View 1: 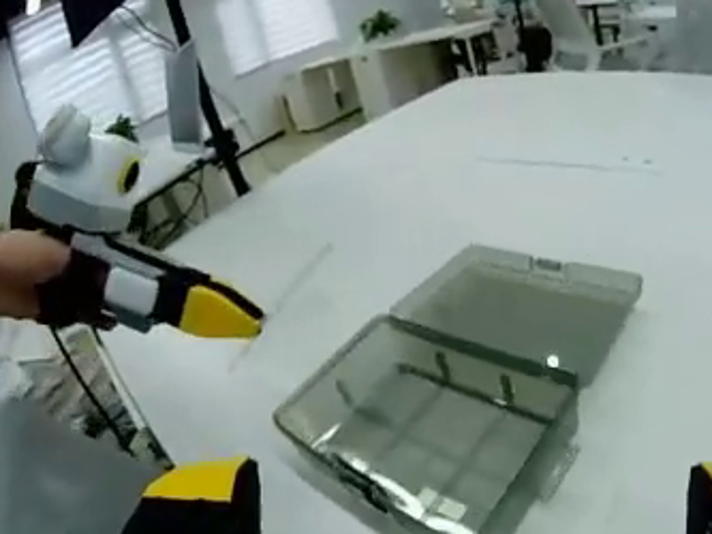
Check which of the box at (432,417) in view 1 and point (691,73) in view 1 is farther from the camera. Point (691,73) in view 1
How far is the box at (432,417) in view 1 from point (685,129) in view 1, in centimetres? 59 cm
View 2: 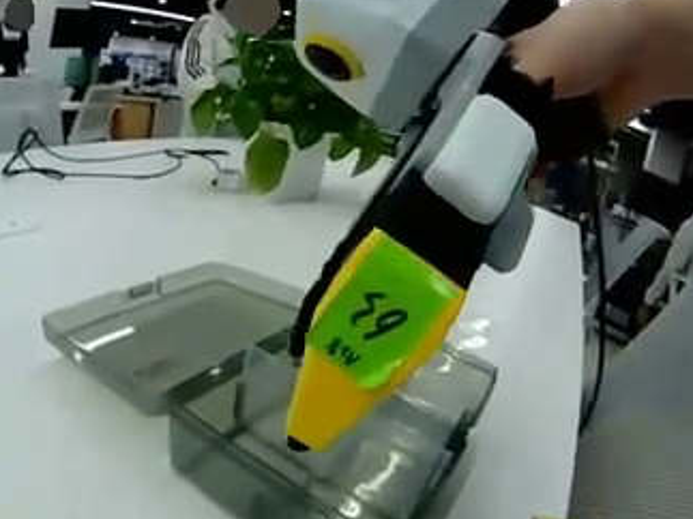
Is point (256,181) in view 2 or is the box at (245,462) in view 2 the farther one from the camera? Point (256,181) in view 2
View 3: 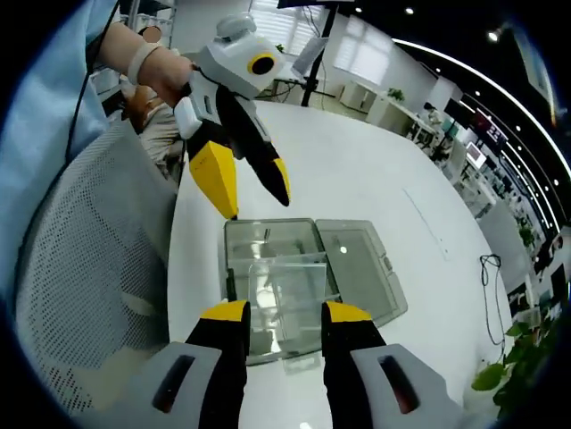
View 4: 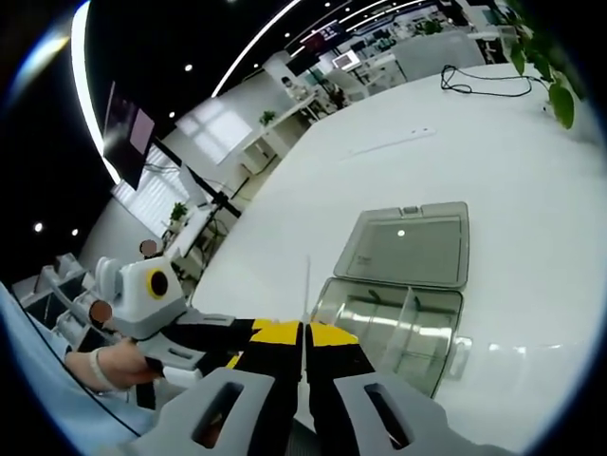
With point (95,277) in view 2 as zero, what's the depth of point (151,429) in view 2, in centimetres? -14 cm
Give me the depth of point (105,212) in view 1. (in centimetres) 26 cm
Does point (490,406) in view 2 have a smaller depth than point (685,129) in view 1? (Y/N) Y
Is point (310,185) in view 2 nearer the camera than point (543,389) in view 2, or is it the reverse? Point (543,389) in view 2
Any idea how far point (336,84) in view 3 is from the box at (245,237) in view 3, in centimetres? 502 cm
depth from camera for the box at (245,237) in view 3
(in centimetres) 25 cm
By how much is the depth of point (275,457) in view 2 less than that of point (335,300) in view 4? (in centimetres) 4 cm
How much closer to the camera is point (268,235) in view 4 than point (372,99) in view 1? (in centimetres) 333 cm
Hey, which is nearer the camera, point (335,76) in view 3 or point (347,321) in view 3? Point (347,321) in view 3
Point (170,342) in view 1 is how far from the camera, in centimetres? 51 cm
